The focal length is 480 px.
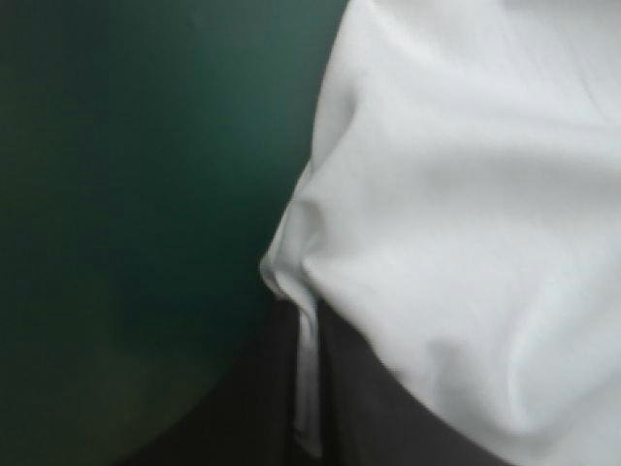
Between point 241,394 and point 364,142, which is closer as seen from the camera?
point 241,394

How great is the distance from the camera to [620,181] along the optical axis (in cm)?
11.1

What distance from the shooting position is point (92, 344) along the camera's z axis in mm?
117

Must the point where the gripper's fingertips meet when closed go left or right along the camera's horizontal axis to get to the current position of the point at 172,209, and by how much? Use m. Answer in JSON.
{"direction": "left", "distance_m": 0.034}

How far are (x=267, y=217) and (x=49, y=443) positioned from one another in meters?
0.077

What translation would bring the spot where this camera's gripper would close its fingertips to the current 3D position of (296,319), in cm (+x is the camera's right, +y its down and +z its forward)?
(-0.4, -0.7, -1.6)

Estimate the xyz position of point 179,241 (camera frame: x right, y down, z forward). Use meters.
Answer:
(-0.030, 0.008, 0.115)

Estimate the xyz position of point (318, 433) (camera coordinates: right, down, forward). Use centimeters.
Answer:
(0.3, 5.0, 10.9)

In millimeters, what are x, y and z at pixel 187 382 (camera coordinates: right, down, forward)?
(-29, 42, 117)

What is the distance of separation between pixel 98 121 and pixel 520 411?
0.121m

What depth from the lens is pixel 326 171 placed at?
0.110 m

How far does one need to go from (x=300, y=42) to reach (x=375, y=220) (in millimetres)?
45

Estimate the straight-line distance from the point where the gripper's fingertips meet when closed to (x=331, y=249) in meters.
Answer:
0.025

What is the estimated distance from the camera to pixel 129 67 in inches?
4.42

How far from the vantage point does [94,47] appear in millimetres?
112

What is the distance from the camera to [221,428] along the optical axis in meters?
0.067

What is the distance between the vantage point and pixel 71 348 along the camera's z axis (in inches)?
4.62

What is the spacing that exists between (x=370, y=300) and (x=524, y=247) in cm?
4.0

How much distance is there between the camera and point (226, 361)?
0.117 meters

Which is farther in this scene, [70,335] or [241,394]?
[70,335]

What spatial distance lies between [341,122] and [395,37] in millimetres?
23

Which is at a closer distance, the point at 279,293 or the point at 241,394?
the point at 241,394

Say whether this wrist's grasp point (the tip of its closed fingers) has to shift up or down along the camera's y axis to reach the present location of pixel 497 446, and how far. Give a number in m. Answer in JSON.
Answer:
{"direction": "down", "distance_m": 0.026}

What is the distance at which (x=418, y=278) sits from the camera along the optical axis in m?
0.112

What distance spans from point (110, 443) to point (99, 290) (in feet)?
0.123
